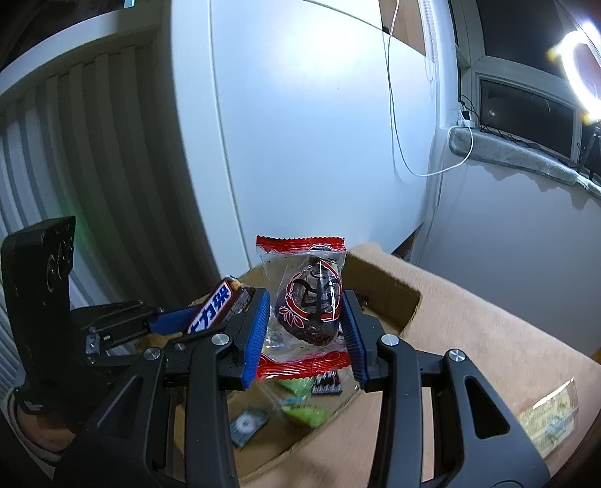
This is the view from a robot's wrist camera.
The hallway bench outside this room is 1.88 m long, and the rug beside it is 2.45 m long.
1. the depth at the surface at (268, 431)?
About 149 millimeters.
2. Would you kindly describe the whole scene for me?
A black gripper with blue pads on its jaws is holding a clear, red-edged packet with a dark snack inside. Behind it, an open box with several wrapped items sits on a pale pinkish-beige surface. White panels, a hanging white cable, dark windows and a bright light can be seen in the background.
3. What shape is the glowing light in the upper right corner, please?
A ring
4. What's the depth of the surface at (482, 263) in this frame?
About 562 millimeters.
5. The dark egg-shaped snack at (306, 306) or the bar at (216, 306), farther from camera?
The bar.
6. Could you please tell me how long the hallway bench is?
1.88 m
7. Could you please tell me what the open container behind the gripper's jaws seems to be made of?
Brown cardboard
